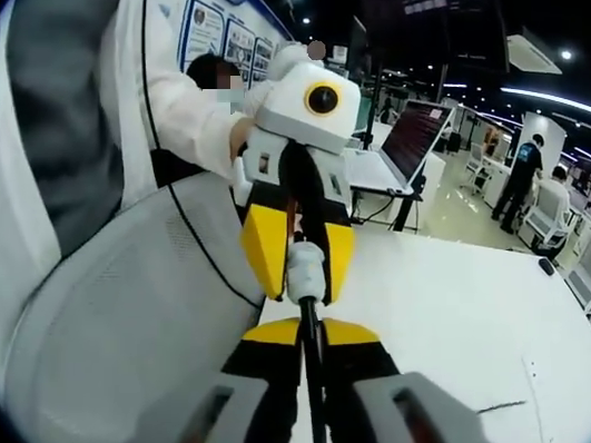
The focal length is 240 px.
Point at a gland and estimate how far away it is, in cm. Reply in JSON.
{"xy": [305, 263], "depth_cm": 11.2}
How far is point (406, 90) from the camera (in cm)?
425.0
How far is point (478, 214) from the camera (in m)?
3.071
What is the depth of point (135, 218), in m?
0.196
